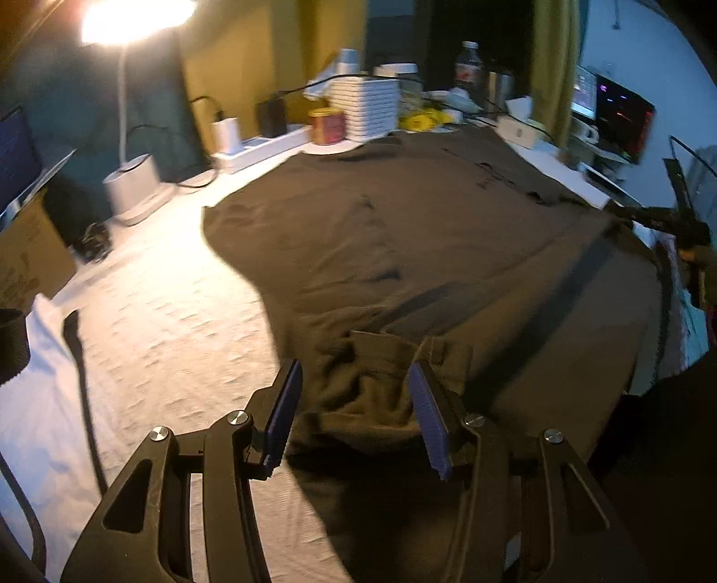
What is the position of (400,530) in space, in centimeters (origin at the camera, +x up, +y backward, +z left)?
(-11.8, -10.0, -2.2)

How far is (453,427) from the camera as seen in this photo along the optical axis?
0.072 m

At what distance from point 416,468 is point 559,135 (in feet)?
3.463

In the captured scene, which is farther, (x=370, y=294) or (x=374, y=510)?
(x=370, y=294)

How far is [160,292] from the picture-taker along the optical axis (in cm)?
20.3

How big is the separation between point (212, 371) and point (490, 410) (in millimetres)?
176

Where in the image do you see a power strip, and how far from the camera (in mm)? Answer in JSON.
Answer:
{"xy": [265, 148], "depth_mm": 382}

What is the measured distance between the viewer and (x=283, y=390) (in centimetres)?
9.0

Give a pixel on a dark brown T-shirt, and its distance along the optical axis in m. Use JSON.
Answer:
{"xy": [426, 233], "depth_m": 0.247}

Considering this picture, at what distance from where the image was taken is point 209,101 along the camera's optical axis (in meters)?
0.307

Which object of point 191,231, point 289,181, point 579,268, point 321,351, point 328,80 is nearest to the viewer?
point 321,351

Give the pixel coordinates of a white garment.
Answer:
(41, 404)

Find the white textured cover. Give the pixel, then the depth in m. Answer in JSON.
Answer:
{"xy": [170, 314], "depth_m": 0.188}

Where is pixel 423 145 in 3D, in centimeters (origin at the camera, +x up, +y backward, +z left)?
(24.1, -38.7, -10.7)

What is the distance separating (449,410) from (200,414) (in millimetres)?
145

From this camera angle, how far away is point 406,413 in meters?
0.134

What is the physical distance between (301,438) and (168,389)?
0.334 feet

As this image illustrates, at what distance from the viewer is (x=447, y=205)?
28.2cm

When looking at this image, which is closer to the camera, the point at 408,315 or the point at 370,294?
the point at 408,315

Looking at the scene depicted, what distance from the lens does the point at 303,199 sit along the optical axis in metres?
0.288

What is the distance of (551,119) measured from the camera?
56.0 cm
